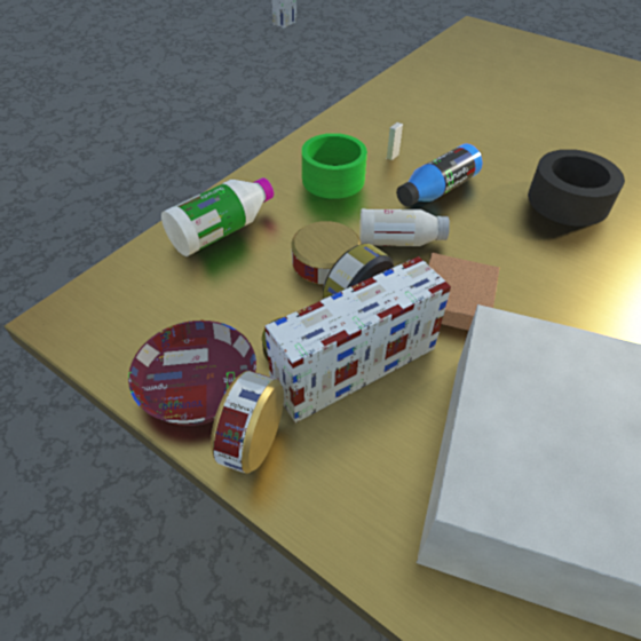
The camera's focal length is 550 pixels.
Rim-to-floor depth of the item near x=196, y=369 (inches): 0.7
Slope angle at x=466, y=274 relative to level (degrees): 0
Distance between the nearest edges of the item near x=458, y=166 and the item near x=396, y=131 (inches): 2.8
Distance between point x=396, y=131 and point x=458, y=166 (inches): 4.5
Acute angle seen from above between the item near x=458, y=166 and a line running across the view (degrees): 41
